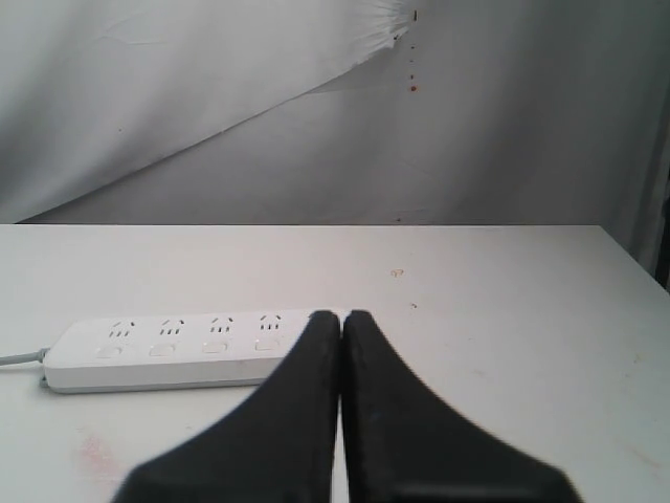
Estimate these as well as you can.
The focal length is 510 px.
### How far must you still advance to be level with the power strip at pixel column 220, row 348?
24.9 cm

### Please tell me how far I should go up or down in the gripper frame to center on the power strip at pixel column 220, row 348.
down: 15.6 cm

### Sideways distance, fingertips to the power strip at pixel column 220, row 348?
left: 8.8 cm

